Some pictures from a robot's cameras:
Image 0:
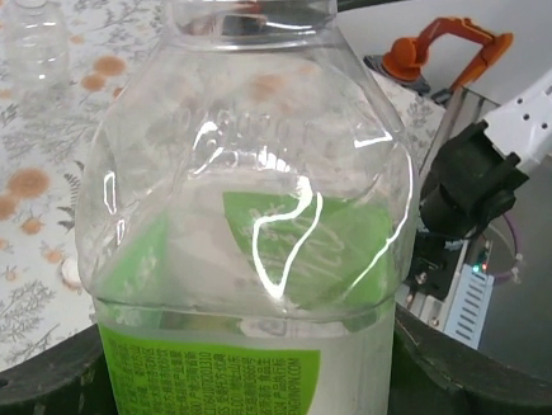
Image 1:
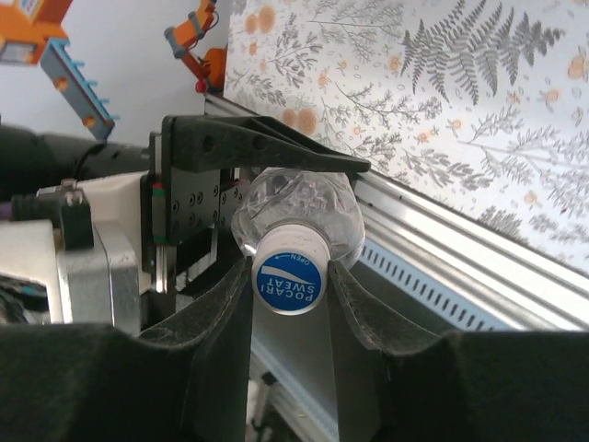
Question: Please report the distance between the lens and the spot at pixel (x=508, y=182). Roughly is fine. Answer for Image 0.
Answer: 49 centimetres

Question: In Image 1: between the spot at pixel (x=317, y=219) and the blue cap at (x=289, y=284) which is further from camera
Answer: The spot at pixel (x=317, y=219)

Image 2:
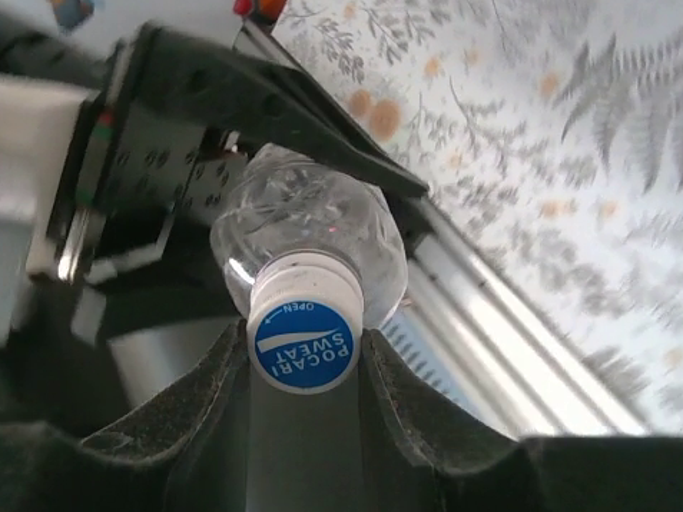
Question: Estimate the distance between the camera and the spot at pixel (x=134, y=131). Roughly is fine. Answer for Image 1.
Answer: 69 centimetres

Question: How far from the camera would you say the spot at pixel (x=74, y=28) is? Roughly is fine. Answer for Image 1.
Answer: 55 centimetres

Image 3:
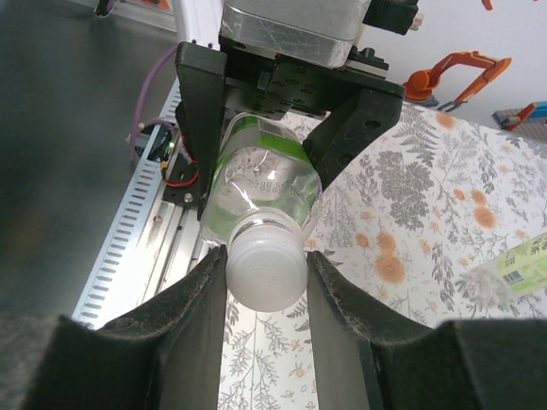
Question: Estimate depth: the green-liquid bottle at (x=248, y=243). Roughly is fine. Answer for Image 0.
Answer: 7 centimetres

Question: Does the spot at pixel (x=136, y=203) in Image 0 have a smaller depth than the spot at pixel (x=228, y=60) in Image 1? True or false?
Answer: True

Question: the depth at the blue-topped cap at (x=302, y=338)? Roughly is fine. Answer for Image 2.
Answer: 13 centimetres

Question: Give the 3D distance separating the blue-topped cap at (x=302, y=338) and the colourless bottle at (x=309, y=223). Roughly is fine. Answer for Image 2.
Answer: 6 centimetres

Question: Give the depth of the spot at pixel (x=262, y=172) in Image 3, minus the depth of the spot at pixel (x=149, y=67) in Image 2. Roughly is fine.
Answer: 3 centimetres

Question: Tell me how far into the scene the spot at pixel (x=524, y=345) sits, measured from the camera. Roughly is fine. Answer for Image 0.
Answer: 55 centimetres

